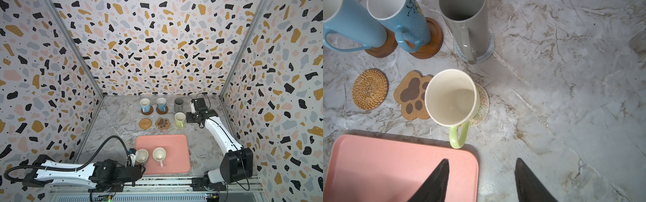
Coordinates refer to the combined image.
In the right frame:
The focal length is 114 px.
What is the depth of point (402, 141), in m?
0.286
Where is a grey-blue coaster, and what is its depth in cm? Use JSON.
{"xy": [487, 52], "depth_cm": 28.3}
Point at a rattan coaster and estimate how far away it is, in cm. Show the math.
Location: (369, 89)
Edge pixels: (358, 107), (381, 72)
Apparent span = √((381 - 358)² + (107 - 72)²) = 42 px
Physical span ≈ 10.7 cm
Distance = focal length · physical span / apparent span = 114 · 10.7 / 42 = 29.0 cm
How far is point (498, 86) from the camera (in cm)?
27.6
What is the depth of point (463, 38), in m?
0.185
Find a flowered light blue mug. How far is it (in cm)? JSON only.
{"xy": [405, 20], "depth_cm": 21.5}
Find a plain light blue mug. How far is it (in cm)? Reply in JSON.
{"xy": [354, 26], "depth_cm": 24.3}
